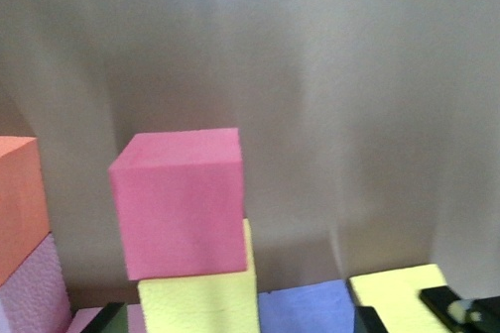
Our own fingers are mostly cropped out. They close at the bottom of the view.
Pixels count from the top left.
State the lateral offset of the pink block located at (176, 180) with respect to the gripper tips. Left 28 mm.
